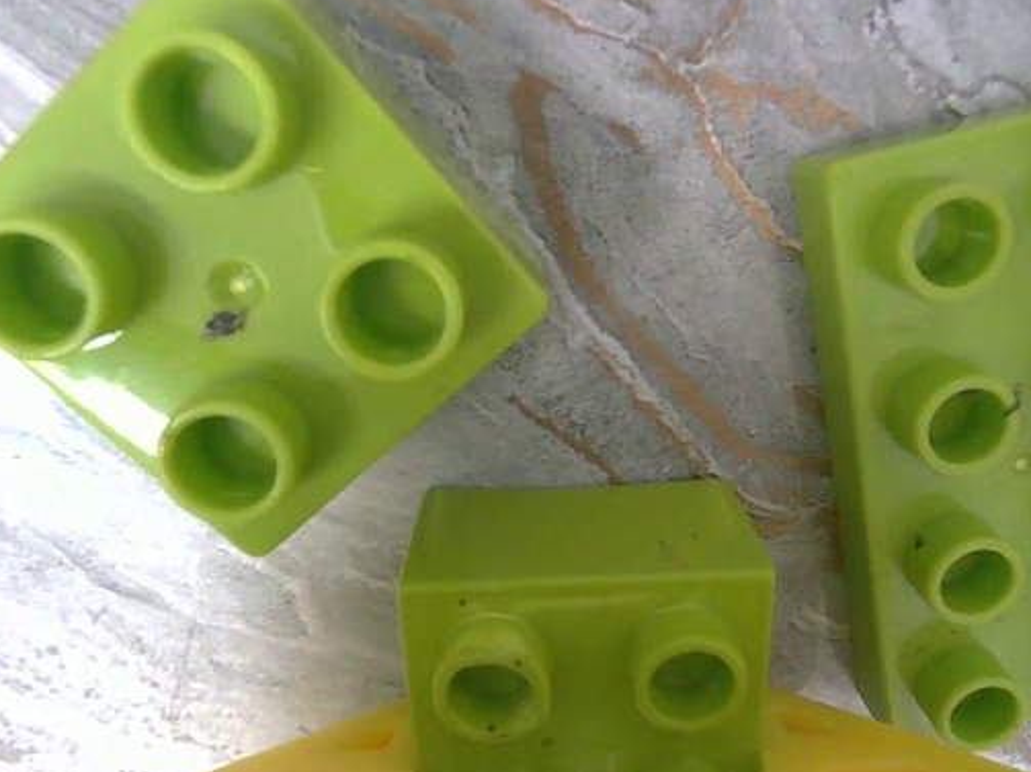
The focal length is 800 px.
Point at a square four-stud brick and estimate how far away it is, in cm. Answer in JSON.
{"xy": [226, 242], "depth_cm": 5.7}
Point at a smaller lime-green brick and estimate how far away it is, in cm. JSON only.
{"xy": [585, 570], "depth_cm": 6.7}
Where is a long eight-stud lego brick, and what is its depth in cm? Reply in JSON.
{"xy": [1025, 426], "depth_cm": 7.4}
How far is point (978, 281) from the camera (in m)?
0.07
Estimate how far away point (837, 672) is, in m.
0.09
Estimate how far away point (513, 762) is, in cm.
7.0
